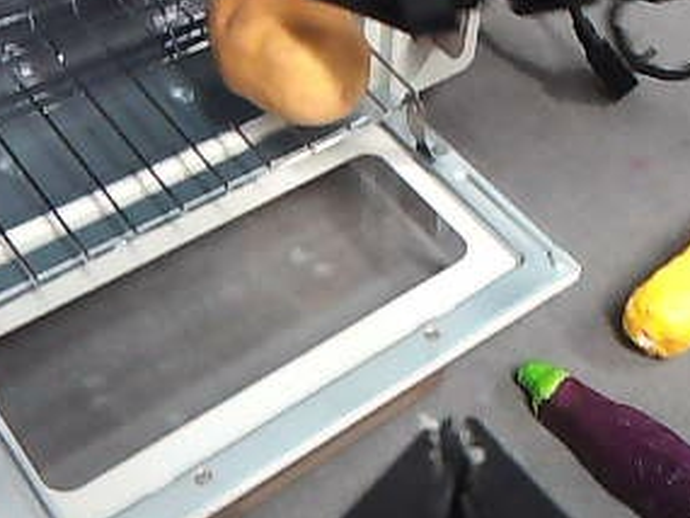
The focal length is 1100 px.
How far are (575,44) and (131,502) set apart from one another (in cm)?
41.0

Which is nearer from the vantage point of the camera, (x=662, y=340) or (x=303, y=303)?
(x=662, y=340)

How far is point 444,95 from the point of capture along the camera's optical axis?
66.4 cm

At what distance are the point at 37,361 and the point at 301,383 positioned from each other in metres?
0.139

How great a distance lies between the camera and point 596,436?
49.2 centimetres

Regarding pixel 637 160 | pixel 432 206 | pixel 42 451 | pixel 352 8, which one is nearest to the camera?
pixel 352 8

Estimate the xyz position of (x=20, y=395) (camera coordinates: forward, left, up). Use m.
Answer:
(0.533, 0.150, -0.064)

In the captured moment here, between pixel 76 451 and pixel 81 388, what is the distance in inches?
1.32

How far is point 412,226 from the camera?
1.967 ft

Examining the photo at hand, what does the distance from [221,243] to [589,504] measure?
234 mm

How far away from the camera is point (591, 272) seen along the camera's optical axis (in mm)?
581

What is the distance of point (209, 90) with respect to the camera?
617 millimetres

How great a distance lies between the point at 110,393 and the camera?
535 mm

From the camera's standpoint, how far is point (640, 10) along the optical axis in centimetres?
71.7

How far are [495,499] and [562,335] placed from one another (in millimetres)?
460

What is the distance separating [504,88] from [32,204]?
28.4cm

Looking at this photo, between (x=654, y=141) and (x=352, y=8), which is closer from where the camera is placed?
(x=352, y=8)

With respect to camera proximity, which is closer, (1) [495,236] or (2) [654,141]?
(1) [495,236]

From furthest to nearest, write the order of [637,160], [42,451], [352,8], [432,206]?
[637,160]
[432,206]
[42,451]
[352,8]

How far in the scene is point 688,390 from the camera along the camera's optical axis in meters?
0.535

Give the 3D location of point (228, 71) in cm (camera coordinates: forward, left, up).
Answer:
(50.9, 5.3, 8.6)

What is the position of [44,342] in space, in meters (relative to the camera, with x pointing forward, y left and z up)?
(0.552, 0.144, -0.040)

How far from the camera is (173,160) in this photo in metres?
0.568
